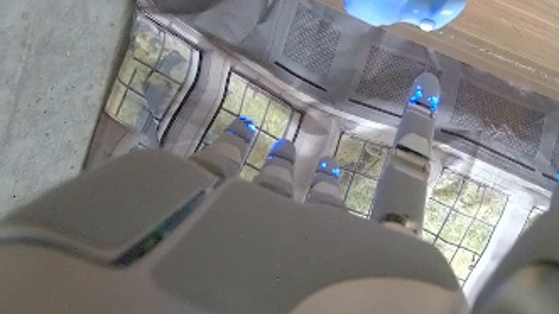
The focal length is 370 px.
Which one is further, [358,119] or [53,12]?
[358,119]

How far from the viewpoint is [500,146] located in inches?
28.10

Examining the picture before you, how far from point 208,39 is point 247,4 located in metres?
0.104

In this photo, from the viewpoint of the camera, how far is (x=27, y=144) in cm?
76.2

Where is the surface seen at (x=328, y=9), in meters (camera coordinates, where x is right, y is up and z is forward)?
(0.104, 0.290, 0.770)

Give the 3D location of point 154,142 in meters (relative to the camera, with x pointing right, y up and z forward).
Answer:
(-0.237, 0.031, 0.834)

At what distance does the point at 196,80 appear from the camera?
0.821m

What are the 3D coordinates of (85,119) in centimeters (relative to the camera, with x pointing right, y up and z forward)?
(-38.3, 7.9, 88.5)

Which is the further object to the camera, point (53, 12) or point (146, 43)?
point (146, 43)

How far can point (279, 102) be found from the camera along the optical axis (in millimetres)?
798

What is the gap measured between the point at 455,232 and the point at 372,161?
9.07 inches

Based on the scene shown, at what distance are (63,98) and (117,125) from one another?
4.67 inches

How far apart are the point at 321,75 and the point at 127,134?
16.45 inches

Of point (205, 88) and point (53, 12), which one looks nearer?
point (53, 12)

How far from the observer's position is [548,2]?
0.216 metres

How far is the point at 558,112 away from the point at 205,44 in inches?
30.36

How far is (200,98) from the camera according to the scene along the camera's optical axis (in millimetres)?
826

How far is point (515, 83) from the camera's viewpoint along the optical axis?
0.710 meters

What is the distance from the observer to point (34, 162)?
0.799 meters

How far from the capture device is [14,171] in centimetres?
76.3

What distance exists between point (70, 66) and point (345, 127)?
0.519m
